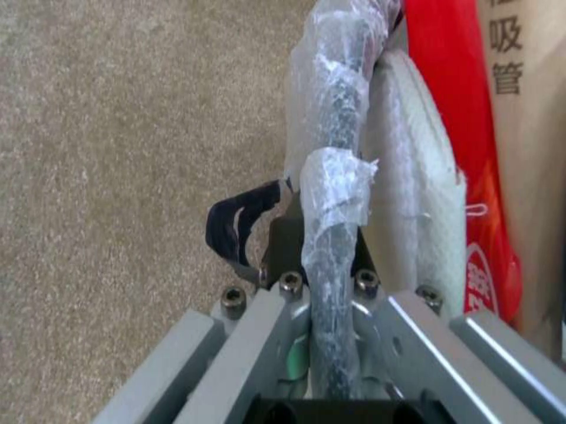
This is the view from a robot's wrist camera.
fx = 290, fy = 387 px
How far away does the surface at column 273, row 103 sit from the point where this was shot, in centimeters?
approx. 40.3 cm
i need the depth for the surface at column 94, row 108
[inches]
approx. 12.4 in
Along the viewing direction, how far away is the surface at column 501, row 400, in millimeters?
approx. 61 mm
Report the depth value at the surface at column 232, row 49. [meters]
approx. 0.398 m
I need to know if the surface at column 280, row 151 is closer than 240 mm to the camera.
no
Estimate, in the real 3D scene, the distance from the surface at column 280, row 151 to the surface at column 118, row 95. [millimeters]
approx. 199 mm
